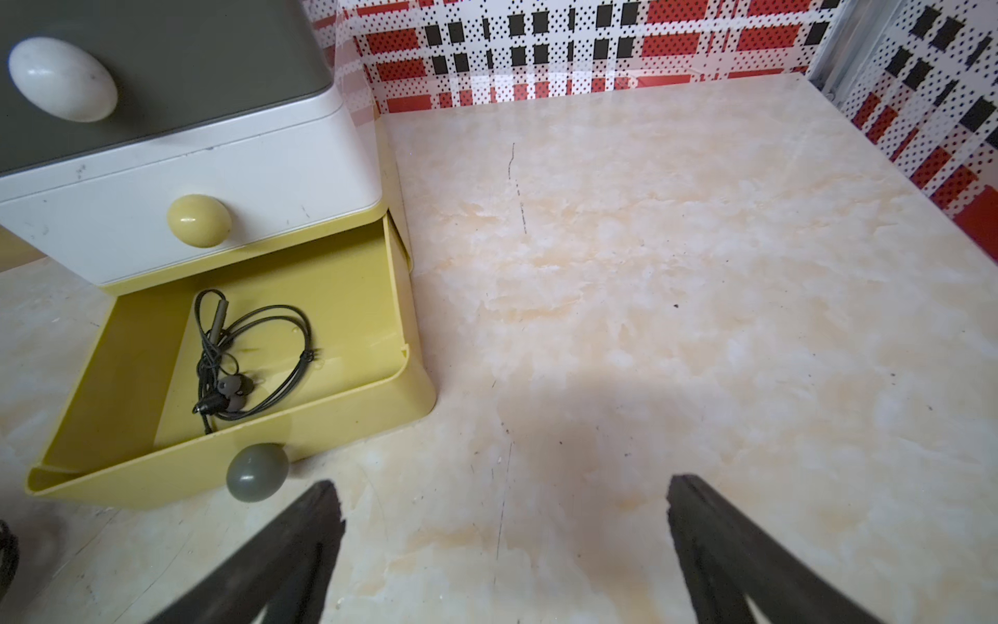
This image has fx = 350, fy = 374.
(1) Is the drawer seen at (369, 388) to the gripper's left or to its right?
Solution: left
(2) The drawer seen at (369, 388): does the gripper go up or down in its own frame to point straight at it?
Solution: down
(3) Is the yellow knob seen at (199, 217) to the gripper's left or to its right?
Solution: left
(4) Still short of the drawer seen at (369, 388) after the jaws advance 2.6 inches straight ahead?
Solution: yes
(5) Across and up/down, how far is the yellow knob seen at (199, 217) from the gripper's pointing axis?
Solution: 17.5 centimeters to the left, then 4.1 centimeters up
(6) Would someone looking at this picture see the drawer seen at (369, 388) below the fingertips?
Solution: no
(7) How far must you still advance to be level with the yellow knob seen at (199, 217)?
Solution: ~13.5 centimeters
